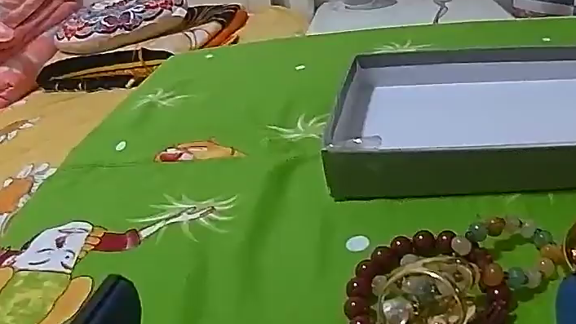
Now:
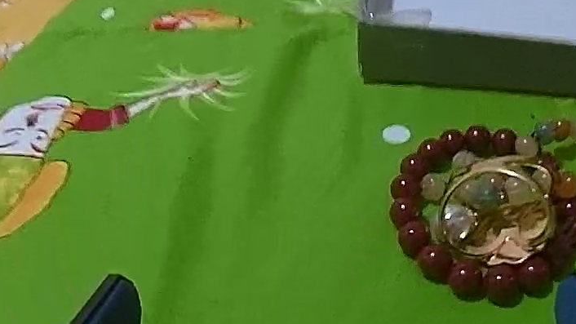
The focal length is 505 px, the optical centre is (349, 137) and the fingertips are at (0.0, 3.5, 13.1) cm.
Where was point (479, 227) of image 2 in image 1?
[420, 315]
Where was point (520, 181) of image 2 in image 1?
[438, 279]
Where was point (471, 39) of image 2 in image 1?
[422, 155]
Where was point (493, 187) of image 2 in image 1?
[426, 283]
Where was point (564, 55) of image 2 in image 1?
[508, 158]
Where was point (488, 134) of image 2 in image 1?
[432, 237]
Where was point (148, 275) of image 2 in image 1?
out of view
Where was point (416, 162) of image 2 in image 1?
[367, 267]
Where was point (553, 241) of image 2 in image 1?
out of view
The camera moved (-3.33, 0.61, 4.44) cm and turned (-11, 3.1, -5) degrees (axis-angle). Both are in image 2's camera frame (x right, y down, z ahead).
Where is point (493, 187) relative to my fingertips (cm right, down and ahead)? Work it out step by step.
In image 1: (426, 283)
Lens distortion: small
Without the rotation = (426, 283) rotated by (11, -3.1, 5) degrees = (388, 186)
Shift in x = 388 − 493 = -105 px
Pixels from centre = 388 − 349 = 39 px
Depth = (focal length × move right − pixels from centre × move ahead) / shift = (505 × (-3.33) − 39 × 4.44) / (-105) = (-1681.65 − 173.16) / (-105) = -1854.81 / (-105) = 17.7 cm
Right of the camera ≈ 5.2 cm
Down from the camera ≈ 1.8 cm
Offset = (right, down, depth) − fingertips = (5.2, 1.8, 17.7) − (0.0, 3.5, 13.1) = (5.2, -1.7, 4.6) cm
Is that point where the fingertips would close? no
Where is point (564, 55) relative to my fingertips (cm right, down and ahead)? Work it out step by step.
In image 1: (508, 158)
Lens distortion: too large to triangulate
Depth ≈ 22.7 cm
Right of the camera ≈ 10.4 cm
Down from the camera ≈ -4.0 cm
Offset = (right, down, depth) − fingertips = (10.4, -4.0, 22.7) − (0.0, 3.5, 13.1) = (10.4, -7.5, 9.6) cm
Is that point where the fingertips would close? no
